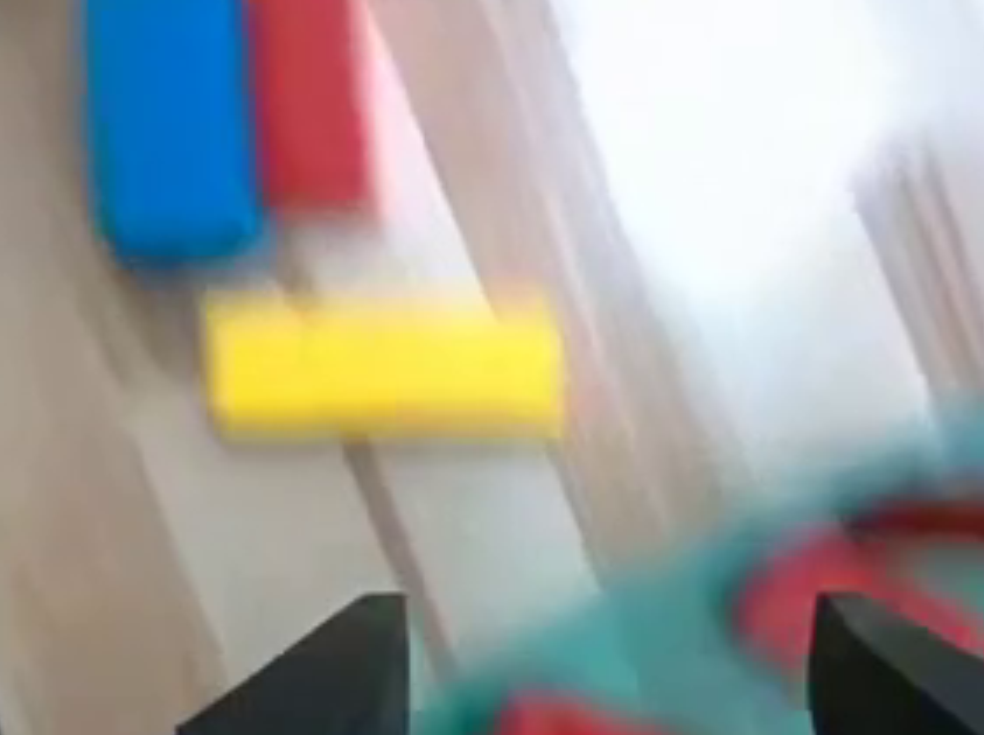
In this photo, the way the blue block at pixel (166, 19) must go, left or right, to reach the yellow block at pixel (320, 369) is right.
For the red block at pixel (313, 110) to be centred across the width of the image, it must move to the right.
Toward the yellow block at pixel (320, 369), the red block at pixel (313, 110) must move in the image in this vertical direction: down.
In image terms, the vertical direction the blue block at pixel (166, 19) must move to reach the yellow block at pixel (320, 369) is down.
